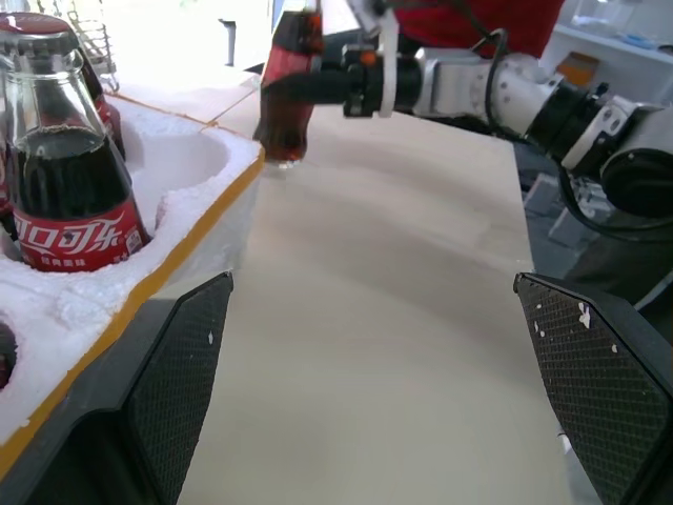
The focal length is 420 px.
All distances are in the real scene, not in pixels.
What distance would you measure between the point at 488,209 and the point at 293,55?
26.9 cm

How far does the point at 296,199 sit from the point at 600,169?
0.271 metres

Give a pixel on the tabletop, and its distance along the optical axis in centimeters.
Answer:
[389,316], 31.8 centimeters

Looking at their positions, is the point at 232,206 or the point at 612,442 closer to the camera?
the point at 612,442

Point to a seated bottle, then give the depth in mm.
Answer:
(66, 180), 164 mm

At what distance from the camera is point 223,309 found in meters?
0.097

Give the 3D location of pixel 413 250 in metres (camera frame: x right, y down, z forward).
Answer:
(0.072, -0.003, 0.387)

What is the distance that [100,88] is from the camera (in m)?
0.244

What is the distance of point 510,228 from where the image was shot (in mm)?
449

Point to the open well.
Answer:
(184, 165)

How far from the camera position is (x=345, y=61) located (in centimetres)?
35.7

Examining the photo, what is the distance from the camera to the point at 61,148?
0.161 meters

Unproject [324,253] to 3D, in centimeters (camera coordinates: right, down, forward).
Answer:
(-1.1, -0.1, 36.1)

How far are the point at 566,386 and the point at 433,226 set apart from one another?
1.155 ft

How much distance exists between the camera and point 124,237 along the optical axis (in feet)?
0.616

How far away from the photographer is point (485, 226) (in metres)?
0.443

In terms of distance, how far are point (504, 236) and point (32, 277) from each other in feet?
1.328

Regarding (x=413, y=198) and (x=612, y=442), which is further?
(x=413, y=198)

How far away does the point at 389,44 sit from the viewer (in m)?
0.350

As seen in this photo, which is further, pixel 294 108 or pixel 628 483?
pixel 294 108
